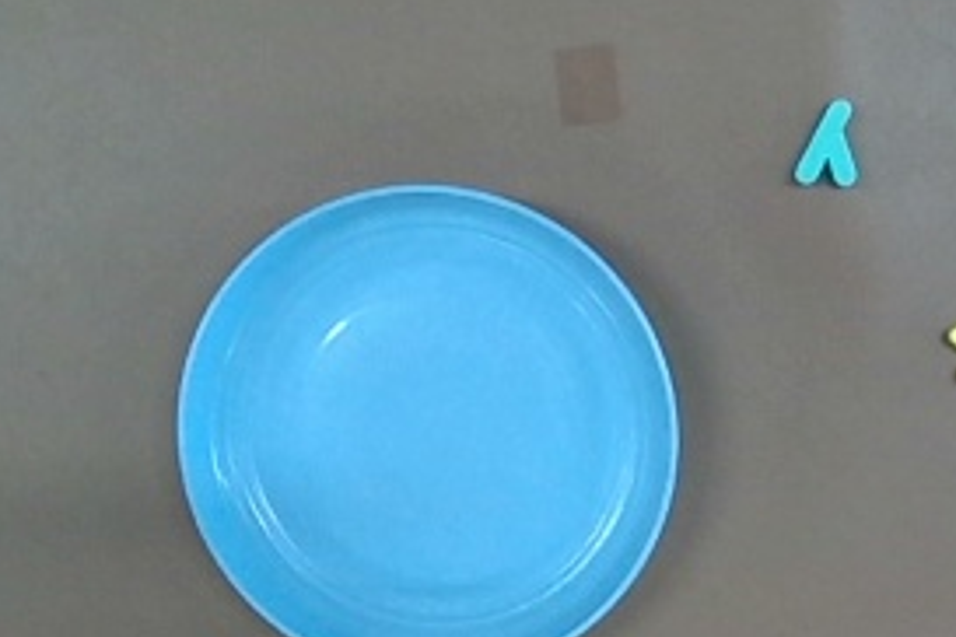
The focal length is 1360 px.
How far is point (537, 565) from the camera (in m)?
0.560
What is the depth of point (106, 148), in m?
0.540
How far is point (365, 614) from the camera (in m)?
0.559
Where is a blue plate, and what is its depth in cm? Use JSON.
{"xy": [421, 397], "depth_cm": 55.1}
